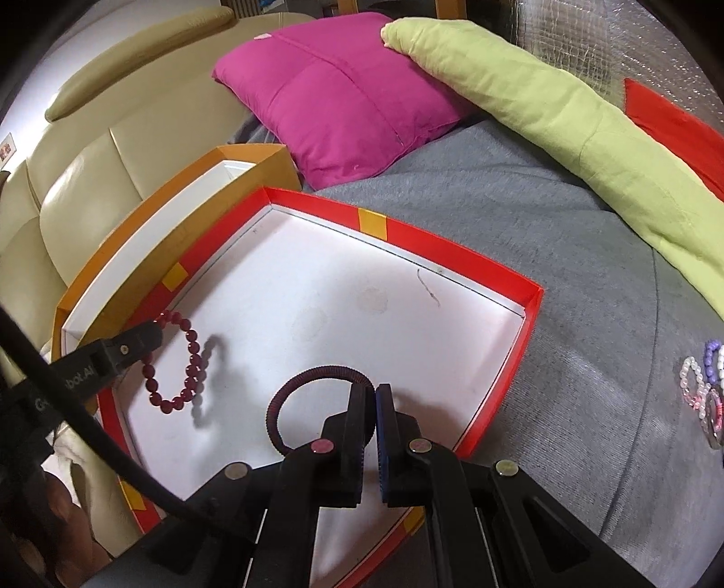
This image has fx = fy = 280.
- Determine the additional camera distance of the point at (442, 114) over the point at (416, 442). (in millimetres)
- The point at (442, 114) is more remote from the camera than the point at (416, 442) by 207 millimeters.
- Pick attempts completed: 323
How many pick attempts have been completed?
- A total of 323 pick attempts have been completed.
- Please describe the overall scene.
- A dark gripper reaches over a white-bottomed box with a red rim, which contains a dark ring-shaped band and a beaded bracelet. The box rests on grey fabric beside a cream-coloured padded seat. Brightly coloured cushions lie behind it, and more beaded items are at the right edge.
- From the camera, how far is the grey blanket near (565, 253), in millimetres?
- The grey blanket near (565, 253) lies at roughly 189 millimeters from the camera.
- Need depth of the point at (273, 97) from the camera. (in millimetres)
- The estimated depth of the point at (273, 97) from the camera is 254 millimeters.
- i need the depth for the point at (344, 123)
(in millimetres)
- The scene depth at the point at (344, 123) is 254 millimeters.
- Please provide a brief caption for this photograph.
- Robotic gripper above a red-rimmed box
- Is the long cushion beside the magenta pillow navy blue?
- No, it is yellow-green.
